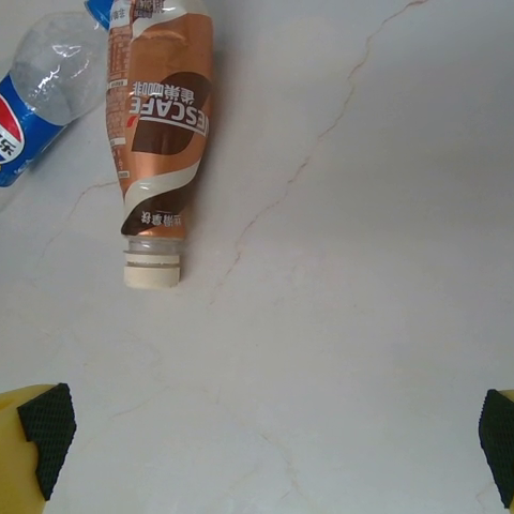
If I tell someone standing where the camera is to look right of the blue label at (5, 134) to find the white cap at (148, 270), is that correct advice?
yes

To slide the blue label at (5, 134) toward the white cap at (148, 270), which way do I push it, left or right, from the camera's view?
right

